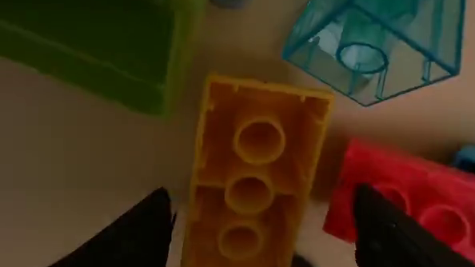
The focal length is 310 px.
To center the hollow oblong plastic block @ (249, 194) on the gripper's axis, what sideways and vertical motion is required?
=> Left 0.4cm and up 1.1cm.
